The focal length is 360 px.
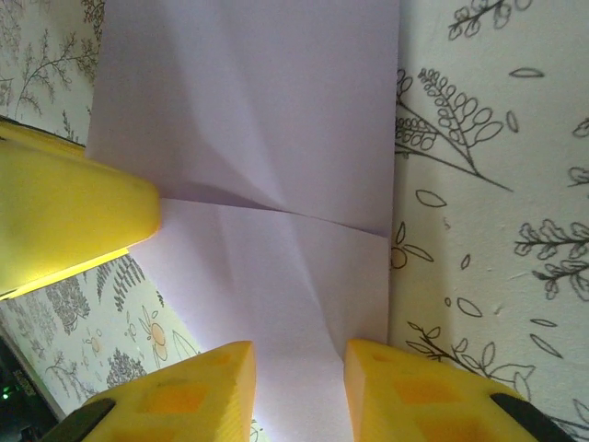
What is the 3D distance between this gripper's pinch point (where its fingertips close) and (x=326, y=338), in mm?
8

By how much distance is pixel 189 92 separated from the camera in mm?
108

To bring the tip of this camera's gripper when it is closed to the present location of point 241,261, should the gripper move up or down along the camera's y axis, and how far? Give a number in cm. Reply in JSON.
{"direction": "up", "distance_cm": 2.4}

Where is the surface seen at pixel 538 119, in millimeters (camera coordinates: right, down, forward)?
(41, -17, 61)

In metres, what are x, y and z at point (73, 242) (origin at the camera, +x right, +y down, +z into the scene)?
(-0.052, 0.005, 0.083)

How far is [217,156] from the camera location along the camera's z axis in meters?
0.105

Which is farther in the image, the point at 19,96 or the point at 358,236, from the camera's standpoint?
the point at 19,96

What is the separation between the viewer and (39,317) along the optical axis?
280 millimetres

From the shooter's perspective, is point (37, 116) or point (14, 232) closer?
point (14, 232)

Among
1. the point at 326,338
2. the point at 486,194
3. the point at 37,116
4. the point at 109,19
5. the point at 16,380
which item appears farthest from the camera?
the point at 16,380

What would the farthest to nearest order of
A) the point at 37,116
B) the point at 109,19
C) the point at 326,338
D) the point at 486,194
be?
the point at 37,116
the point at 109,19
the point at 326,338
the point at 486,194

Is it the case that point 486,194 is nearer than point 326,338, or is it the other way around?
point 486,194

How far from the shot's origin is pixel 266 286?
0.103 metres

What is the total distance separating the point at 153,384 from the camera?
0.069 m

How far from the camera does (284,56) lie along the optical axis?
8.8cm

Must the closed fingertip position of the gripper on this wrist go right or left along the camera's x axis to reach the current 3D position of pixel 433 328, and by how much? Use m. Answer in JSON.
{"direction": "right", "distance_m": 0.029}

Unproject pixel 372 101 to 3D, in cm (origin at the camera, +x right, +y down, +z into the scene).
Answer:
(1.6, -2.6, 7.8)

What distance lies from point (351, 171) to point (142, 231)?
58 millimetres

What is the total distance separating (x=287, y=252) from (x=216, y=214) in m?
0.026

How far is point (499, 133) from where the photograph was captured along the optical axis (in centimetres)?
6.5

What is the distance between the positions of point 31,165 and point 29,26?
0.170m

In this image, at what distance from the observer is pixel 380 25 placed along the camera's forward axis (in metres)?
0.074

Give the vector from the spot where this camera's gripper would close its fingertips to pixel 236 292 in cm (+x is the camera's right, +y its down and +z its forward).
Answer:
(-2.0, -1.4, 1.5)

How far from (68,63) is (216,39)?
115 mm

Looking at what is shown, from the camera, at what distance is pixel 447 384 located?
0.224 ft

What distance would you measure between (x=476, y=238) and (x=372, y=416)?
0.130ft

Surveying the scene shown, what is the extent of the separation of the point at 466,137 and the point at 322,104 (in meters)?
0.033
